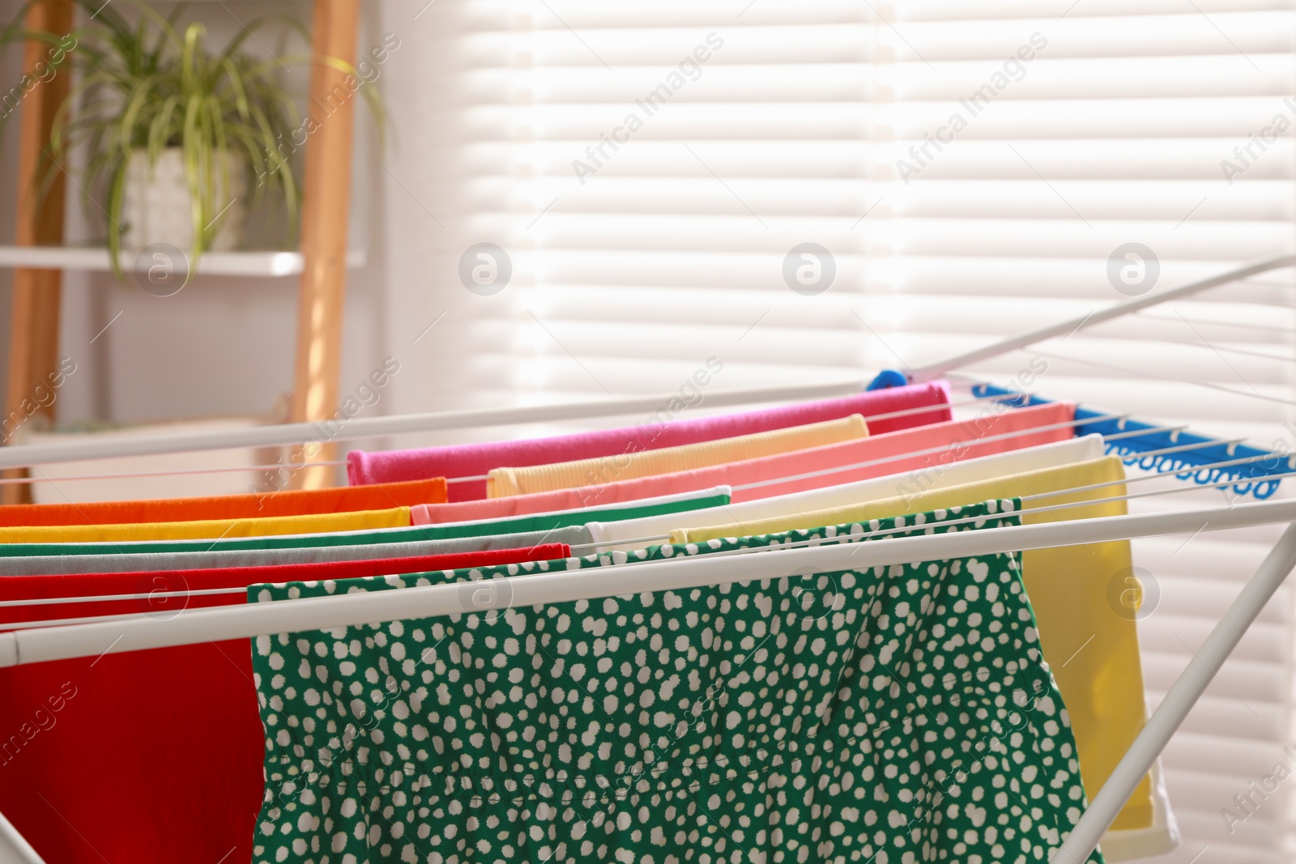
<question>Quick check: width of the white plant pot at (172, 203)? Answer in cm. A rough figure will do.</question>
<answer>13 cm</answer>
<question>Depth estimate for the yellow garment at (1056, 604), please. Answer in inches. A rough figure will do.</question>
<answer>39 in</answer>
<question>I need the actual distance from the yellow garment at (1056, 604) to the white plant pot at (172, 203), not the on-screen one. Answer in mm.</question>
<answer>1035 mm</answer>
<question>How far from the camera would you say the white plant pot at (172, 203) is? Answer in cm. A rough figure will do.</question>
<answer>161 cm</answer>
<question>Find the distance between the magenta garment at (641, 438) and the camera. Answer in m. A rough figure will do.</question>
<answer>1.07 m</answer>
